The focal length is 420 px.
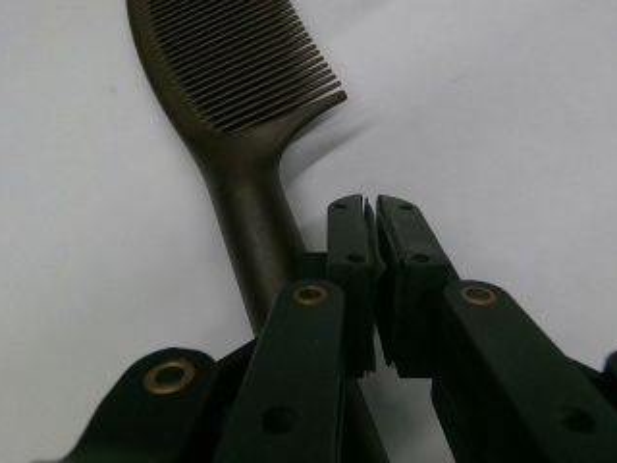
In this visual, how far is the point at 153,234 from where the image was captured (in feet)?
0.402

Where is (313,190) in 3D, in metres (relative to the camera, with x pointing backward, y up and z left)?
(-0.119, 0.012, -0.002)

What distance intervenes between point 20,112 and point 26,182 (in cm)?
2.6

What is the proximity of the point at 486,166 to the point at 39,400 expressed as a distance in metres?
0.134

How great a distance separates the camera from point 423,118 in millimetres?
121

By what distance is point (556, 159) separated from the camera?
11.1cm

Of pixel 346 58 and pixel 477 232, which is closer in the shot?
pixel 477 232

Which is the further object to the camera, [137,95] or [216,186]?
[137,95]

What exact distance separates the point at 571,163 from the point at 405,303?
0.240ft

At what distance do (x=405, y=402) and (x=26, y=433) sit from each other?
9.6cm

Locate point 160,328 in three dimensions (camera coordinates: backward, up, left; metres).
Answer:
(-0.114, -0.026, 0.039)

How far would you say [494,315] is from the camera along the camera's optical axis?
63 millimetres

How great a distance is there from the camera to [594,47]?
0.393 ft

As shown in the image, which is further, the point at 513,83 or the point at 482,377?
the point at 513,83

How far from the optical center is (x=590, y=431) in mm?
43

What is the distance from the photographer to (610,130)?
11.1 centimetres

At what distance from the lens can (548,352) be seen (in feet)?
0.179
